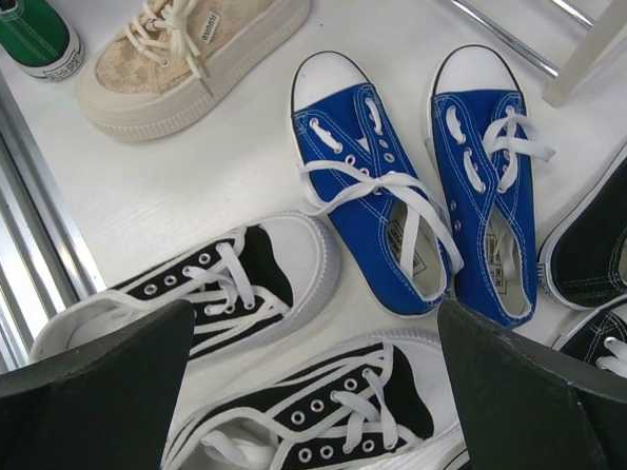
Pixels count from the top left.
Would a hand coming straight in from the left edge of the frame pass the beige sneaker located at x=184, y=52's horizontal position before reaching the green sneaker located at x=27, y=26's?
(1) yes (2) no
(2) no
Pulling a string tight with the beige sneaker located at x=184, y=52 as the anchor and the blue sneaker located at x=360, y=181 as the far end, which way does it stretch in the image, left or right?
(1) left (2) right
(2) right
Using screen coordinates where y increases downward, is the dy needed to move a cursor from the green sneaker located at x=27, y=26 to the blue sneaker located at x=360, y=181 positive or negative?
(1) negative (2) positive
(2) positive
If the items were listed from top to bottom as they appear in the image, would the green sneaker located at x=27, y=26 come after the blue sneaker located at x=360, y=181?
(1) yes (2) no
(2) no
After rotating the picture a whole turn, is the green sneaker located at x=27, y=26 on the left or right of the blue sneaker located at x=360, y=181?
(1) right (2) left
(2) left
